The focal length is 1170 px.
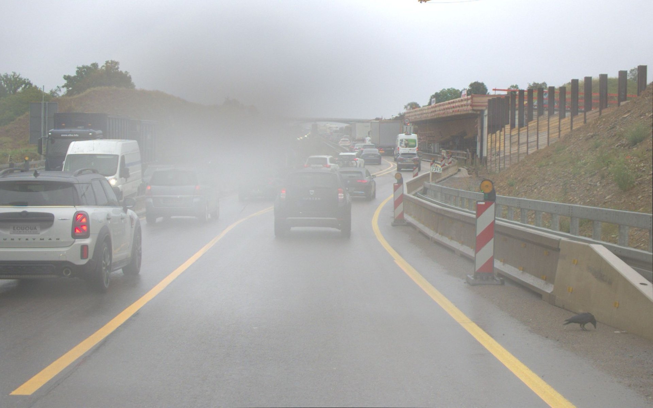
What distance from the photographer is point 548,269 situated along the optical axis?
1643cm

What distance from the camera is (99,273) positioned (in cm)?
1416

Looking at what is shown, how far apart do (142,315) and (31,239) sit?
1.84 m

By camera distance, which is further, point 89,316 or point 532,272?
point 532,272

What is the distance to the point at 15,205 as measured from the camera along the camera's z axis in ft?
45.6

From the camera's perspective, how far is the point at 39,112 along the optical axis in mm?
13936

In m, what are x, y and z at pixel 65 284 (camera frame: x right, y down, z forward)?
(-3.10, 1.00, 13.93)

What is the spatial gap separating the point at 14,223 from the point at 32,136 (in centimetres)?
106

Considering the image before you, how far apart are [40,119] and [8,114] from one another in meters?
0.40

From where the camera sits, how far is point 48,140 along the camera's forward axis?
14.0 meters

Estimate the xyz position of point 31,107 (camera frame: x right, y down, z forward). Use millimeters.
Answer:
(-3536, -1105, 14065)

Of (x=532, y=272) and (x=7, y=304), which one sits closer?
(x=7, y=304)

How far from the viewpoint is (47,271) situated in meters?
13.9

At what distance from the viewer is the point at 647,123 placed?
35.1 metres

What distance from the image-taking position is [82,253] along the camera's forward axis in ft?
45.2

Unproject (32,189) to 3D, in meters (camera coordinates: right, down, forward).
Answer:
(-3.55, -0.13, 14.13)

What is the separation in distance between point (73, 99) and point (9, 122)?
81cm

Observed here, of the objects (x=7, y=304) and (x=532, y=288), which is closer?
(x=7, y=304)

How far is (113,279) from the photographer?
46.1 feet

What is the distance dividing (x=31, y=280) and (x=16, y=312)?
0.41 meters

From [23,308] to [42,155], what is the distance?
1840 mm
